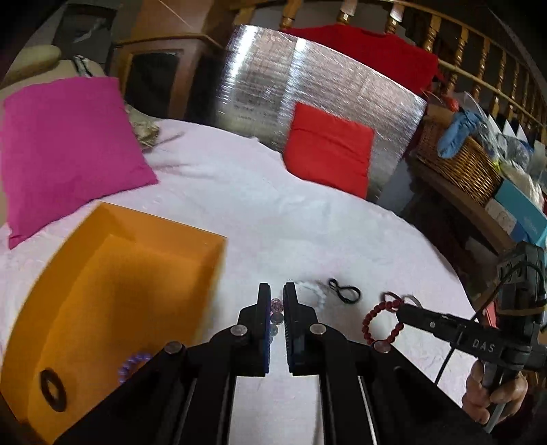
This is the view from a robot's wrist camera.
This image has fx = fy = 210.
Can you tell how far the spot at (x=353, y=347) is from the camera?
7.2 cm.
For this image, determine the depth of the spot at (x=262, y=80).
79.2 cm.
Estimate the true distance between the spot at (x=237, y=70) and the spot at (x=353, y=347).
109.0 cm.
